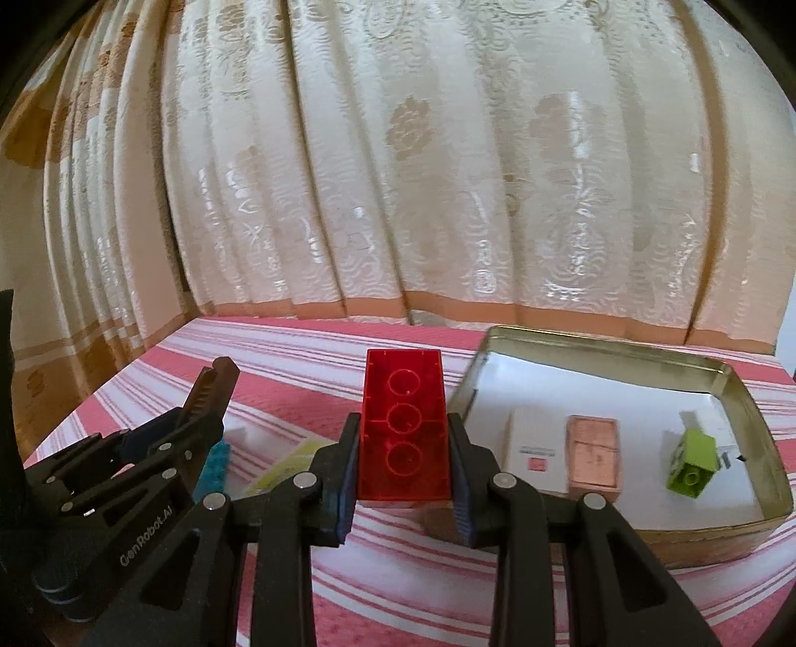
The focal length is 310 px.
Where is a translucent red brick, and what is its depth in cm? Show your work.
Pixel: (402, 428)
Opposite edges: (360, 425), (447, 426)
Span in pixels = sqrt((447 - 360)**2 + (426 - 425)**2) = 87 px
Real span ~ 3.2 cm
Depth = focal length * real span / span in pixels = 310 * 3.2 / 87 = 11.4 cm
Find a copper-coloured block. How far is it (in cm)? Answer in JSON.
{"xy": [595, 456], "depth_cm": 17.0}
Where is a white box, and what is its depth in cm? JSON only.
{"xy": [535, 448], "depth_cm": 17.8}
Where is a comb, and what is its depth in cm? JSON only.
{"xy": [212, 386], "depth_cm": 16.4}
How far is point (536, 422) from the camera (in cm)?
19.9
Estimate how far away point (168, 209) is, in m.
0.476
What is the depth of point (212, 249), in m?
0.456
